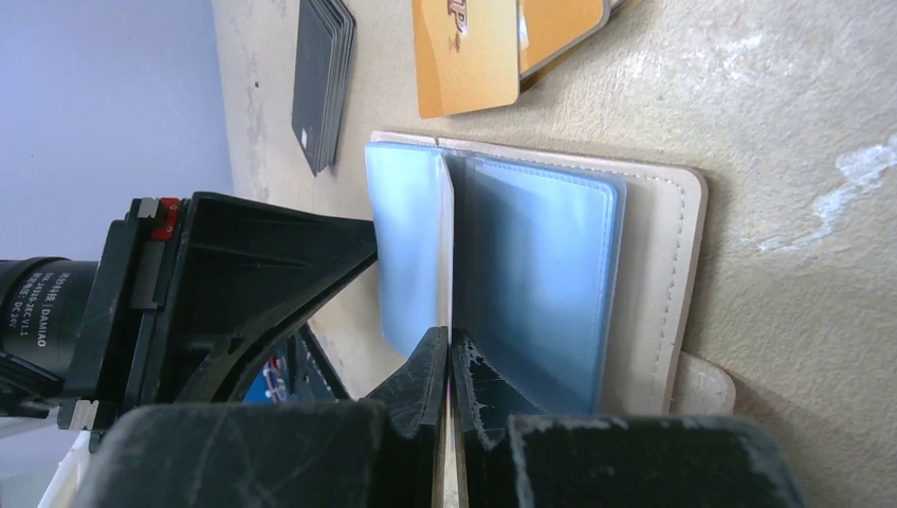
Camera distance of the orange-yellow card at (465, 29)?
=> Approximately 13.3 centimeters.
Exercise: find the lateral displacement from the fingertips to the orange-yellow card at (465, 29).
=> Roughly 0.5 centimeters to the right.
